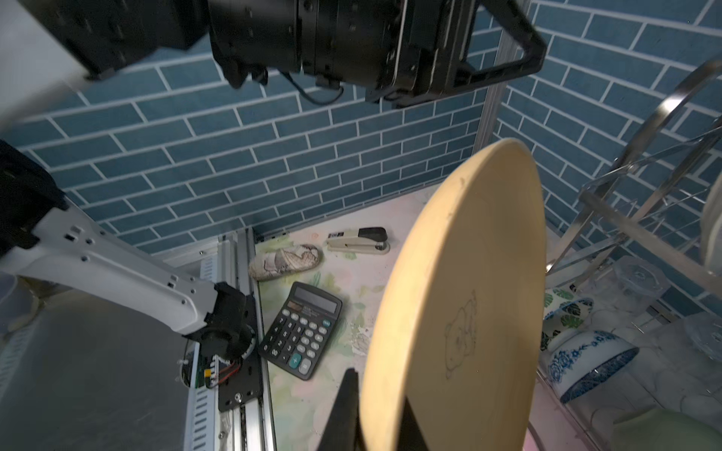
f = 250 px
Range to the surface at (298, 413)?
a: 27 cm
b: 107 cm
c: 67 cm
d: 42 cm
d
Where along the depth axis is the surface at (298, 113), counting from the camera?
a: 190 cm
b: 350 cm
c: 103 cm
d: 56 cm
d
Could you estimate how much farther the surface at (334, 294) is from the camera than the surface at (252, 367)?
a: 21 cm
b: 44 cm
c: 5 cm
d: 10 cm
d
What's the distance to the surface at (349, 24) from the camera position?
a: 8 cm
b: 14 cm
b
